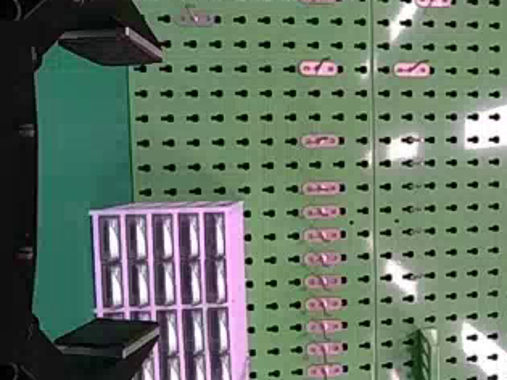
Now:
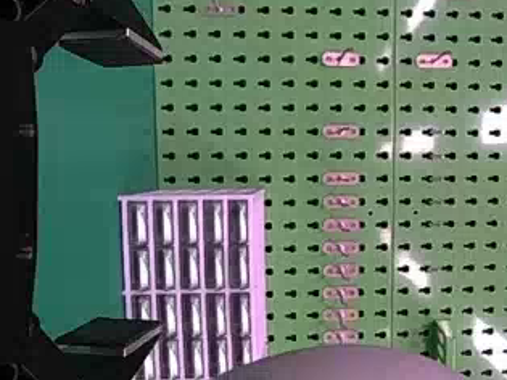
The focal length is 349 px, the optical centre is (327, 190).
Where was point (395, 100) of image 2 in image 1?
[373, 109]
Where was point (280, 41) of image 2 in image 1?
[257, 50]
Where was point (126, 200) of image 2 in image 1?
[97, 215]
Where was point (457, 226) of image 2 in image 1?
[439, 233]
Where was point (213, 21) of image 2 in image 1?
[188, 31]
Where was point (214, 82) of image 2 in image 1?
[191, 93]
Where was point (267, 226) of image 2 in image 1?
[247, 237]
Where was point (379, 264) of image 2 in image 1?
[361, 274]
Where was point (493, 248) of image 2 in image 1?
[474, 254]
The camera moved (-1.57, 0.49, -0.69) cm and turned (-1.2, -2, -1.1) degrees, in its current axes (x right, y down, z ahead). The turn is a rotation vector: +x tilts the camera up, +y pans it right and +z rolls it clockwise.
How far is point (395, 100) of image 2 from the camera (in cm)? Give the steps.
In image 1: (373, 109)
Lens distortion: small
Corrected for the turn = (373, 109) rotated by (1.2, 2, 1.1) degrees = (387, 102)
Parallax in x = 387 - 395 = -8 px, too small to triangulate
Estimated depth ~ 74.0 cm
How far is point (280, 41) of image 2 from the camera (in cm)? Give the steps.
In image 1: (257, 50)
Lens distortion: small
Corrected for the turn = (257, 50) rotated by (1.2, 2, 1.1) degrees = (272, 41)
Parallax in x = 272 - 280 = -8 px, too small to triangulate
Estimated depth ~ 71.9 cm
